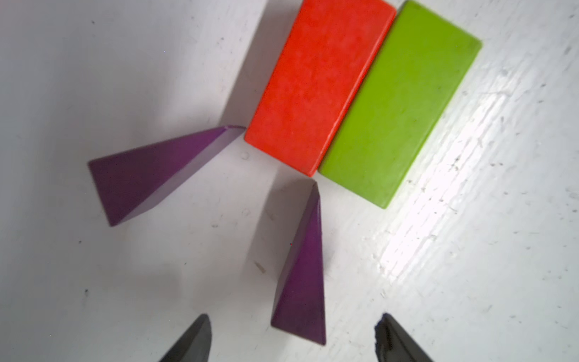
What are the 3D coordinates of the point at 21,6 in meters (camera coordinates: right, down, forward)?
(-0.124, -0.076, 0.115)

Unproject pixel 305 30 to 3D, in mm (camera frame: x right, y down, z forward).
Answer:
(5, -47, 81)

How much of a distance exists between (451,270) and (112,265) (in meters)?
0.185

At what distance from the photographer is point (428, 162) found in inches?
4.46

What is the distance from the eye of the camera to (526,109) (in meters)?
0.106

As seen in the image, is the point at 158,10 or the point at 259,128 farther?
the point at 158,10

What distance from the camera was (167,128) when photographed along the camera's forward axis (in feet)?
0.393

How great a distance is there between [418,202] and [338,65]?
7.5 centimetres

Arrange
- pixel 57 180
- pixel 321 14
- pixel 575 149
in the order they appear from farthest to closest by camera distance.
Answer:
pixel 57 180, pixel 575 149, pixel 321 14

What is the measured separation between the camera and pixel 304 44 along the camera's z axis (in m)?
0.082

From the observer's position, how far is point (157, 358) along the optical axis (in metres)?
0.146

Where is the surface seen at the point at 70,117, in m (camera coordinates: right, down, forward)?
(-0.110, -0.030, 0.123)

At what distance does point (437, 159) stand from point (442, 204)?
0.070ft

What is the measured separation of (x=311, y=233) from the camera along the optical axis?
9.4 centimetres

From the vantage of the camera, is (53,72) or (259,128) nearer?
(259,128)

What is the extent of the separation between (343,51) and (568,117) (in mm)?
111

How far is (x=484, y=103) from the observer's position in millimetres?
107

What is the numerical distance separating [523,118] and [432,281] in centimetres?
8.4

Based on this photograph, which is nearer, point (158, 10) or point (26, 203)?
point (158, 10)

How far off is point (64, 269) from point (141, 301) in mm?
47

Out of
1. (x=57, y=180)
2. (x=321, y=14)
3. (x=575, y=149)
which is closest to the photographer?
(x=321, y=14)

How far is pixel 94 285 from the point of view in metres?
0.139

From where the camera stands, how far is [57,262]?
5.45 inches
